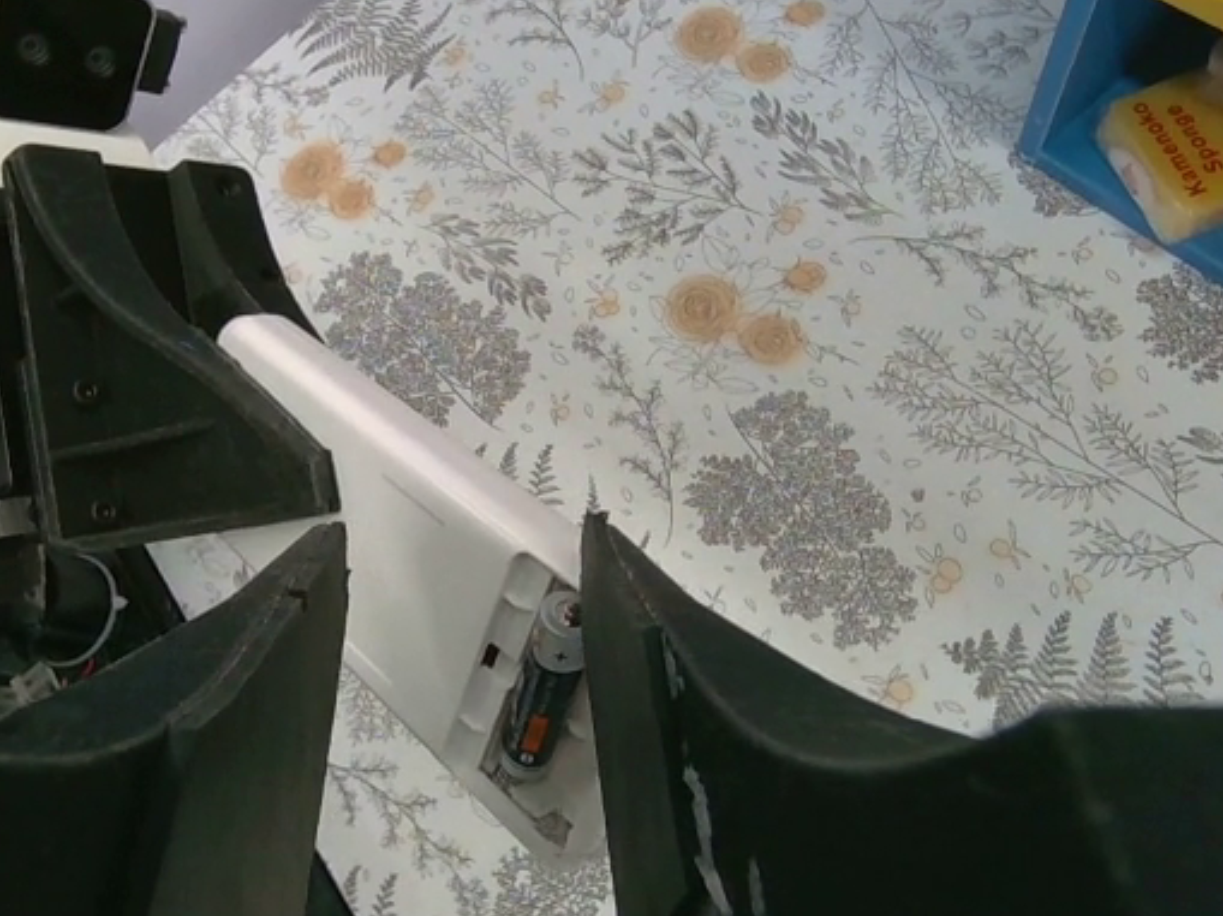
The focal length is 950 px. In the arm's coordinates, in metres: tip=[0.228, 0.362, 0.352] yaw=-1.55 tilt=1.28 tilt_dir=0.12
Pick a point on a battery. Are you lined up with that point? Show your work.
Battery: pixel (553, 657)
Going straight down, the gripper lands at: (492, 565)
Error right in the picture: about 0.009 m
Error up in the picture: about -0.014 m
Picture right, in the arm's axes = (cos(yaw), sin(yaw)) = (cos(-1.55), sin(-1.55)) = (0.021, -1.000)
Picture up, in the arm's axes = (-sin(yaw), cos(yaw)) = (1.000, 0.021)
Move = error right * picture right + error up * picture up = 0.009 * (0.021, -1.000) + (-0.014) * (1.000, 0.021) = (-0.014, -0.009) m
Target = tip + move = (0.228, 0.362) + (-0.014, -0.009) = (0.214, 0.353) m
Distance to move = sqrt((-0.014)^2 + (-0.009)^2) = 0.017 m
Lined up (within 0.02 m)? 0.017 < 0.02, so yes
